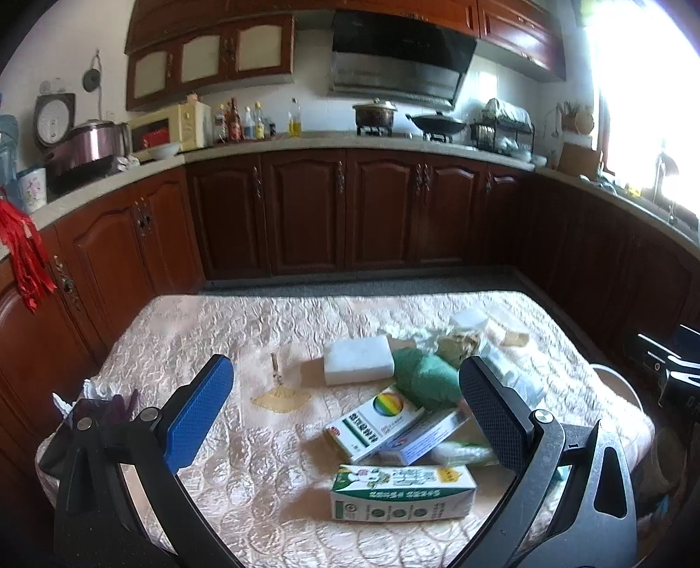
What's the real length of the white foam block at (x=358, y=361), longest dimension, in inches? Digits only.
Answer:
3.3
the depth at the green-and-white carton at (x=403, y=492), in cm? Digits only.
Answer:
16.4
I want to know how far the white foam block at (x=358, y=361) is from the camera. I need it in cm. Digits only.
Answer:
32.7
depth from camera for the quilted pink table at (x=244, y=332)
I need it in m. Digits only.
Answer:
0.404
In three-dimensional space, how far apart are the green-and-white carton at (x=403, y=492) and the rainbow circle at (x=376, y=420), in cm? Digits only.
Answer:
9.7
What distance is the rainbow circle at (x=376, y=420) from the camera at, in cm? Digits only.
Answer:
25.8
